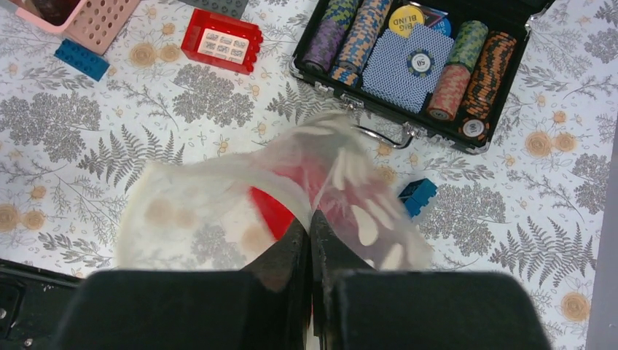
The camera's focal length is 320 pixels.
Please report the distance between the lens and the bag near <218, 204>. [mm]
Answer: approx. 450 mm
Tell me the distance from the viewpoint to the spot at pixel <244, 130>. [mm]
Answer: approx. 463 mm
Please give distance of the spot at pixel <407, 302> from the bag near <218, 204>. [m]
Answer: approx. 0.443 m
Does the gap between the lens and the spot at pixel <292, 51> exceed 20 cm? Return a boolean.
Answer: true
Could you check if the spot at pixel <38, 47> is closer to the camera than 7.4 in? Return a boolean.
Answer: false
